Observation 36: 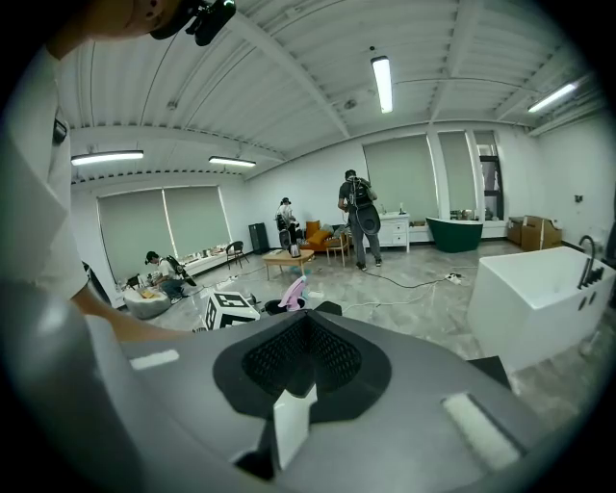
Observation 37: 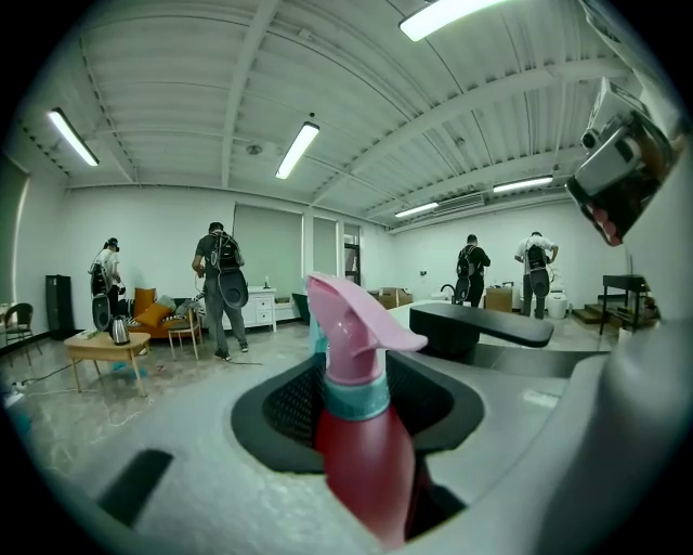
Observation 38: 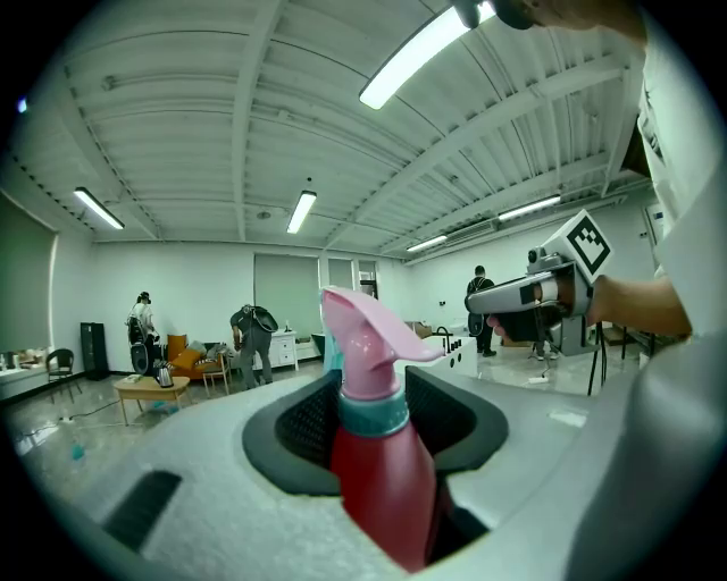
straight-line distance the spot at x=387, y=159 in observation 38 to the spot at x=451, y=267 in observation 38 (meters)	3.93
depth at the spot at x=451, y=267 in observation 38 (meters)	4.88
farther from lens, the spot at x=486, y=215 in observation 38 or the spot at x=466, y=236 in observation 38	spot at x=466, y=236 in observation 38
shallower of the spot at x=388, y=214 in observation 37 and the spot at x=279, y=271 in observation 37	spot at x=279, y=271 in observation 37
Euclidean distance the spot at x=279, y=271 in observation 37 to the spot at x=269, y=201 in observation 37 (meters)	1.65
